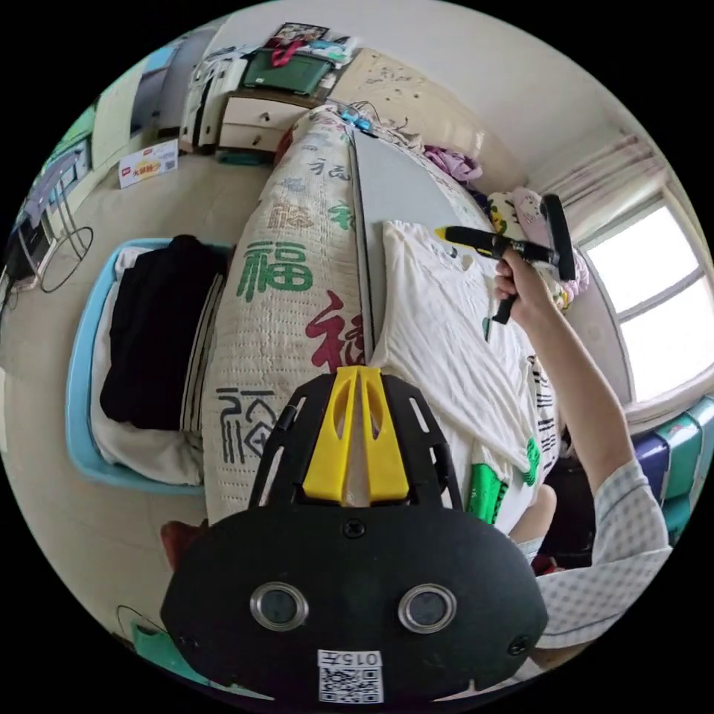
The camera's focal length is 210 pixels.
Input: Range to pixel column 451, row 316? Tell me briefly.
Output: The depth of pixel column 451, row 316 is 0.331 metres.
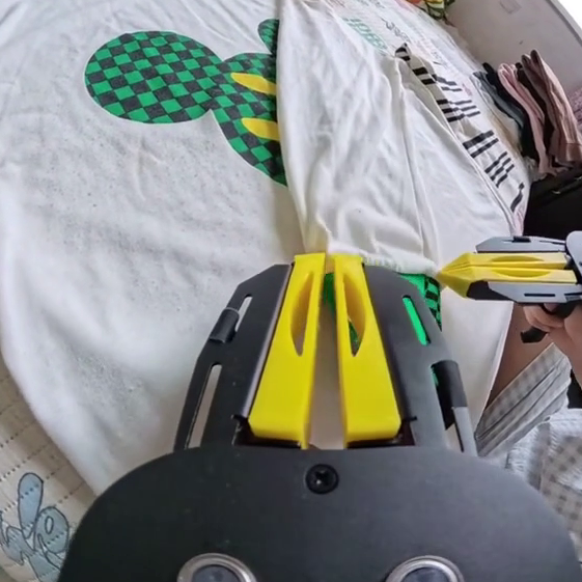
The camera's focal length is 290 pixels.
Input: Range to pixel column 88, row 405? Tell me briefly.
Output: The depth of pixel column 88, row 405 is 0.110 metres.
